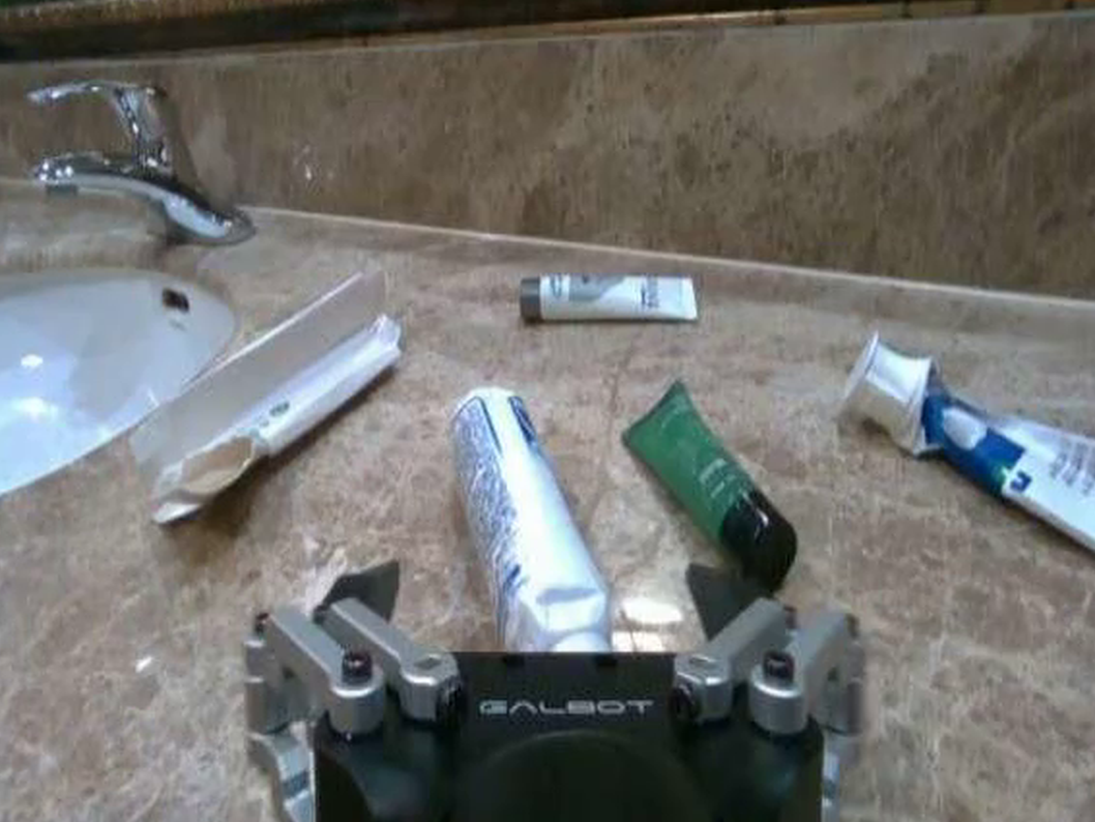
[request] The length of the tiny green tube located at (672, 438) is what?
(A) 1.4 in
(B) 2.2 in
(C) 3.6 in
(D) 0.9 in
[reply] C
